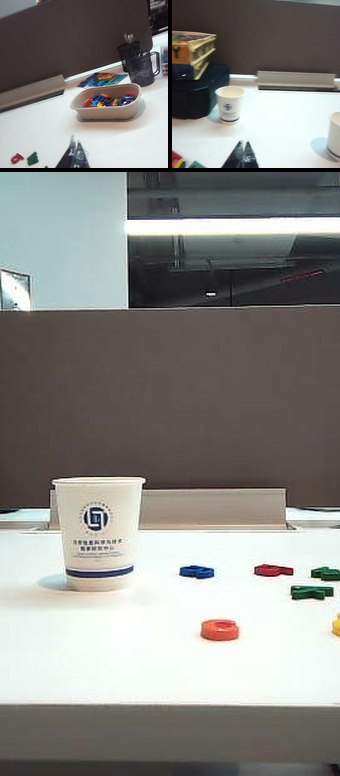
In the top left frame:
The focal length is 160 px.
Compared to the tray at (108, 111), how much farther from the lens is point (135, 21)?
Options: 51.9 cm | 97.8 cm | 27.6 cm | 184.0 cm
27.6 cm
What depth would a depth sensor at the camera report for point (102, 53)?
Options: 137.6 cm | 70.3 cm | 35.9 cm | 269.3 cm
70.3 cm
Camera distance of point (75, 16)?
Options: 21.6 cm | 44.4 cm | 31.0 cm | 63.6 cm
63.6 cm
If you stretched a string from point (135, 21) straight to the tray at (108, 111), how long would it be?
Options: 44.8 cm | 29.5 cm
44.8 cm
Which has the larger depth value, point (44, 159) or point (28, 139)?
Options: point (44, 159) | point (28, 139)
point (28, 139)
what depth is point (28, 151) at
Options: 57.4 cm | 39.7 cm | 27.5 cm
39.7 cm
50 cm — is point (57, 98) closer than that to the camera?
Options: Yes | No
No
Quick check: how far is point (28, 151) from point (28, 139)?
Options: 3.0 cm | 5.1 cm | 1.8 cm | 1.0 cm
5.1 cm
